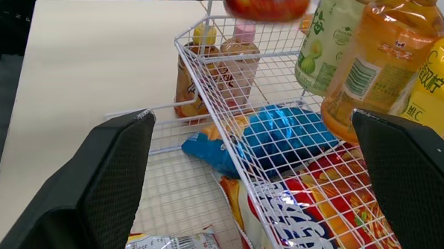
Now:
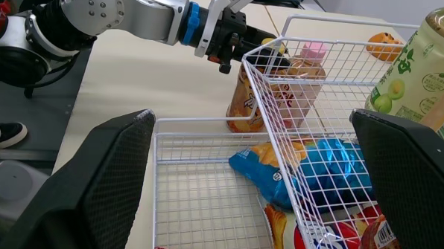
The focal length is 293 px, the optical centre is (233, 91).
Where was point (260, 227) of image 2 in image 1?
[219, 201]
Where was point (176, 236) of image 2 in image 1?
[139, 225]
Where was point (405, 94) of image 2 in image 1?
[323, 51]
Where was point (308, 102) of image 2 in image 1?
[247, 81]
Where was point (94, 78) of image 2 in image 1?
[30, 90]
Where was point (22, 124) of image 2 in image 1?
out of view
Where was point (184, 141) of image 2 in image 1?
hidden
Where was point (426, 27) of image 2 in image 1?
out of view
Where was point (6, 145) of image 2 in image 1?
out of view
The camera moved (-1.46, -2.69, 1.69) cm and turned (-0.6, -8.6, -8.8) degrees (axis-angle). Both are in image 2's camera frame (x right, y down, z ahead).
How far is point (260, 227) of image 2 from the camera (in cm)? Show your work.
In image 1: (219, 201)
Lens distortion: small
Without the rotation = (219, 201) rotated by (0.6, 8.6, 8.8) degrees = (246, 197)
Shift in y = 197 − 227 = -30 px
Pixels from centre = 197 − 91 = 106 px
Depth = (focal length × move down − pixels from centre × move ahead) ÷ shift = (293 × (-2.69) − 106 × 1.69) ÷ (-30) = (-788.17 − 179.14) ÷ (-30) = -967.31 ÷ (-30) = 32.2 cm
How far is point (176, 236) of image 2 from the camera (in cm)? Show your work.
In image 1: (139, 225)
Lens distortion: small
Without the rotation = (139, 225) rotated by (0.6, 8.6, 8.8) degrees = (168, 204)
Shift in y = 204 − 236 = -32 px
Pixels from centre = 204 − 91 = 113 px
Depth = (focal length × move down − pixels from centre × move ahead) ÷ shift = (293 × (-2.69) − 113 × 1.69) ÷ (-32) = (-788.17 − 190.97) ÷ (-32) = -979.14 ÷ (-32) = 30.6 cm
